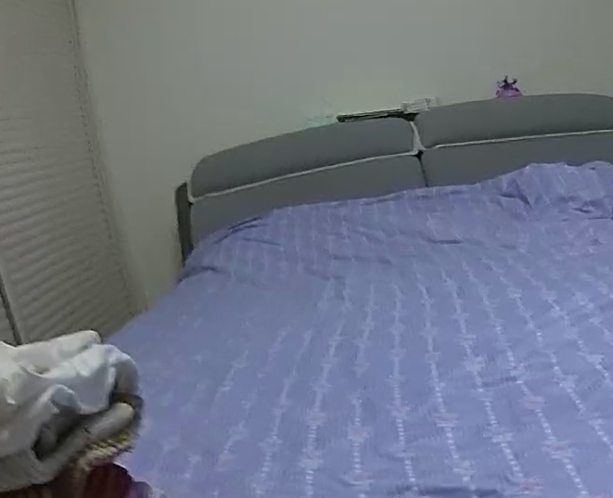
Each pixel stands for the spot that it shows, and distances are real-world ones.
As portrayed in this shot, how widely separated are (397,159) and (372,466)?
5.504 ft

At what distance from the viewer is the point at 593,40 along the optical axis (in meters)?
2.12

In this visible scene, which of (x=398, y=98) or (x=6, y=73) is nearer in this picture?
(x=6, y=73)

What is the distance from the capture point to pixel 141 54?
2459 mm

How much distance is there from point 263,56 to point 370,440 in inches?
82.20

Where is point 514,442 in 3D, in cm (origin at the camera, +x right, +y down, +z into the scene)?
(20.8, 18.9, 52.0)

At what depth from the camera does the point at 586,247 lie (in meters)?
1.19

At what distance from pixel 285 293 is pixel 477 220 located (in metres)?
0.61

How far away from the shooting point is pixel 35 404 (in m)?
0.33

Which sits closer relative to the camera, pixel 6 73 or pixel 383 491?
pixel 383 491

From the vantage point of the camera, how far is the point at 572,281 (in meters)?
0.96

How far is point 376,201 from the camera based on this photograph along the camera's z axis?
1.94 metres

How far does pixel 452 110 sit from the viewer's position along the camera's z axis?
7.034ft

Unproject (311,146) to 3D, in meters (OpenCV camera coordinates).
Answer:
(0.013, -0.395, 2.180)

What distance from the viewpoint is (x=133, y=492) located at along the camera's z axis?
0.45 m

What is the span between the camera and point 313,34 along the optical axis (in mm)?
2332

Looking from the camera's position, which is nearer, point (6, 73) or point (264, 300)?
point (264, 300)

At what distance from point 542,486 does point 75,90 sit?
2.53m

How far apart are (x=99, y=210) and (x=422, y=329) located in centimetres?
197.4

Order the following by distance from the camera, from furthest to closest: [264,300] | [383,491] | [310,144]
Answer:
[310,144], [264,300], [383,491]

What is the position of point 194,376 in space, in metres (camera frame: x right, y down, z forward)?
(-0.186, 0.204, 0.907)

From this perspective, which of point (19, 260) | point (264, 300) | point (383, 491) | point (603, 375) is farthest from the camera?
point (19, 260)

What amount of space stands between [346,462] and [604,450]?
267mm
